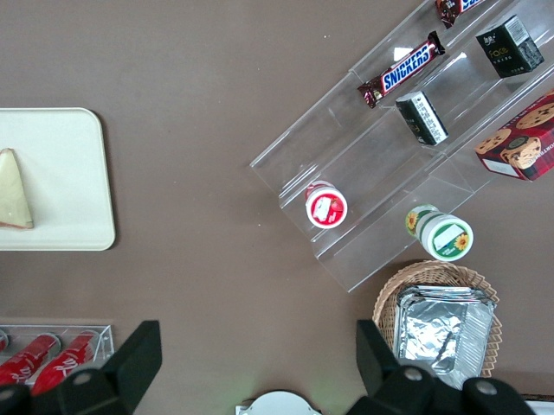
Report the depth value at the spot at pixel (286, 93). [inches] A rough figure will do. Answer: Approximately 22 inches.
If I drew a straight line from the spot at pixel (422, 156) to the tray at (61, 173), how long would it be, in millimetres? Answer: roughly 635 millimetres
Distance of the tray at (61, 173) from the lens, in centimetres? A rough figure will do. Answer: About 62 centimetres.
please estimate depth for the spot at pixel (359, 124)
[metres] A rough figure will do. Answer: 0.58 metres.
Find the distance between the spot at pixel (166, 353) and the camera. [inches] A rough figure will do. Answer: Around 28 inches.
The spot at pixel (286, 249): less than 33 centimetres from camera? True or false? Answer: false
